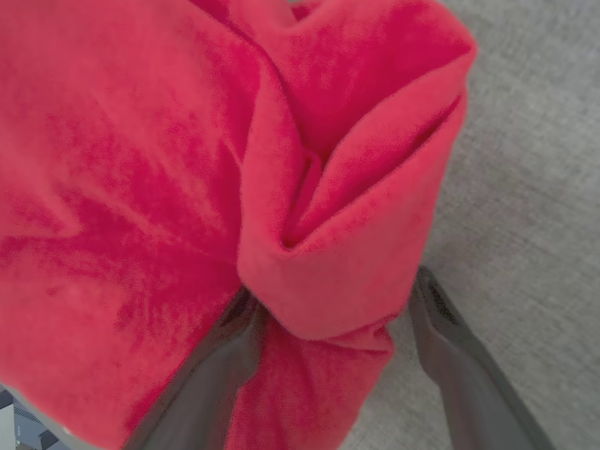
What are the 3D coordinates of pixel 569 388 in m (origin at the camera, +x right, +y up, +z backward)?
(0.066, -0.040, -0.078)

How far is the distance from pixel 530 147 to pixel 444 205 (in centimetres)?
2.2

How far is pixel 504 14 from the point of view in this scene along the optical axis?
69 mm

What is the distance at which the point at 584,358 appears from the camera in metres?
0.08

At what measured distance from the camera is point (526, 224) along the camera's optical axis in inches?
2.94

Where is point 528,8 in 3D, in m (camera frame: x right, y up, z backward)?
(0.049, 0.046, -0.068)

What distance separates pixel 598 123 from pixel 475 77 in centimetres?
2.8

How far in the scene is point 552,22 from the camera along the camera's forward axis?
0.219 feet

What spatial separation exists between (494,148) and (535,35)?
25mm

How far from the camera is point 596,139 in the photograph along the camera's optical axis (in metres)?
0.07

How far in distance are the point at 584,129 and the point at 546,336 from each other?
4.9 centimetres

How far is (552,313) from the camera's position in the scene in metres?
0.08

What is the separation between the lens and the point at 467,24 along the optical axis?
7.2 centimetres

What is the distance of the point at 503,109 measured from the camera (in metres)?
0.07

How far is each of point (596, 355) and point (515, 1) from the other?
0.08m

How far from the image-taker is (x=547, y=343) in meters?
0.08

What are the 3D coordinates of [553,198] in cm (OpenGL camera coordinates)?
(5.7, 0.6, -7.2)

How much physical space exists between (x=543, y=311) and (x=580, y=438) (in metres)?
0.04
